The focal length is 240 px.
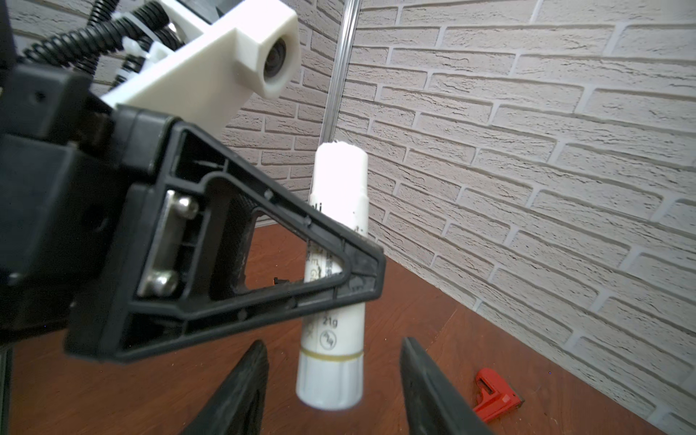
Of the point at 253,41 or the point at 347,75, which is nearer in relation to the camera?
the point at 253,41

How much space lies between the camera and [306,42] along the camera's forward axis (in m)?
0.688

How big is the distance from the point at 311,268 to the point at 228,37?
9.4 cm

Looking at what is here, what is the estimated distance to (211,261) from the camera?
3.28 inches

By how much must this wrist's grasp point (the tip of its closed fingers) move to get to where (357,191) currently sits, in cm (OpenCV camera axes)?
(1.1, -5.8, 0.4)

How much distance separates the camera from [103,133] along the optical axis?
6.8cm

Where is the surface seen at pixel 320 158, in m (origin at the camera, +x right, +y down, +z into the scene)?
(-0.006, -0.021, 0.103)

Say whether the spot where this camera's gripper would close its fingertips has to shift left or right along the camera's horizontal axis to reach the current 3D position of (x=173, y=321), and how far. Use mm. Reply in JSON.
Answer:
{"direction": "left", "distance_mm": 45}

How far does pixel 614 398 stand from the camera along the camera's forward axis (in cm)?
47.4

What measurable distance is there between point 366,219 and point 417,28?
0.736 m

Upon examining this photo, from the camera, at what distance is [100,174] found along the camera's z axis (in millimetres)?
62

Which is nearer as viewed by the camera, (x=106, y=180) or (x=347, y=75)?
(x=106, y=180)

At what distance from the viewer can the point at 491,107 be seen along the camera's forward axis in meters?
0.555

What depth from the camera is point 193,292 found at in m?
0.076

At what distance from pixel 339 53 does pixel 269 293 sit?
0.860 meters

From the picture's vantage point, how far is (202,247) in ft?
0.256

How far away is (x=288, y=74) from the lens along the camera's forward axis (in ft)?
0.422

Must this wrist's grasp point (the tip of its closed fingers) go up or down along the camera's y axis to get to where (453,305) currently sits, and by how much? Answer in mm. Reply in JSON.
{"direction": "down", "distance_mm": 162}

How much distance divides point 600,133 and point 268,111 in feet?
2.389

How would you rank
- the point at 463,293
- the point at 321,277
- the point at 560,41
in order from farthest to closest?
the point at 463,293 > the point at 560,41 > the point at 321,277

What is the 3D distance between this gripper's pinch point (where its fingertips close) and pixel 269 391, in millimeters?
302

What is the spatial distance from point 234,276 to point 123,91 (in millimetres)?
78

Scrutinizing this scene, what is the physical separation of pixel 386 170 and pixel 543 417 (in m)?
0.586

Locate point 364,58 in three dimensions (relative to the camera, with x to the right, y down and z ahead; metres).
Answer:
(0.097, -0.449, 0.758)

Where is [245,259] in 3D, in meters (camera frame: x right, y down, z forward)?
(-0.043, 0.022, 0.120)

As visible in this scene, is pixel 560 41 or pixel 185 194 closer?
pixel 185 194

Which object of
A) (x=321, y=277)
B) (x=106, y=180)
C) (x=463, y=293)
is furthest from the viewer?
(x=463, y=293)
